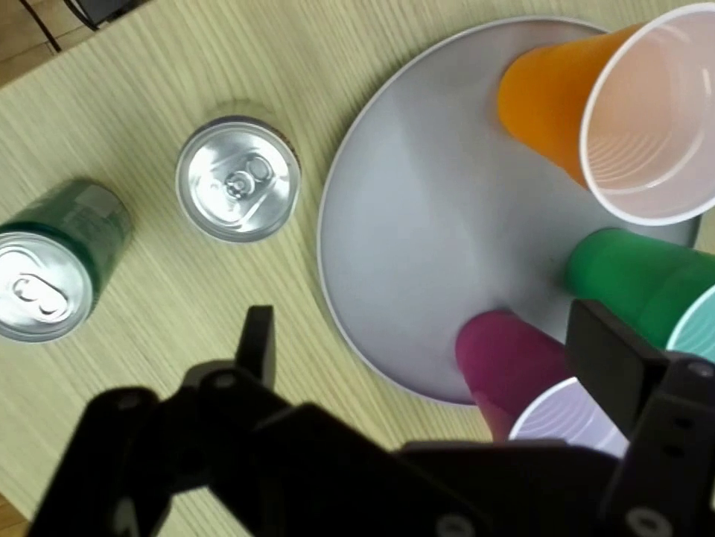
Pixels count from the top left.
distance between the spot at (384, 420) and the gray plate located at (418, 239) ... 14.6 centimetres
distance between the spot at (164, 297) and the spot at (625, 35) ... 29.3 centimetres
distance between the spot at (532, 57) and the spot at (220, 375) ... 28.2 centimetres
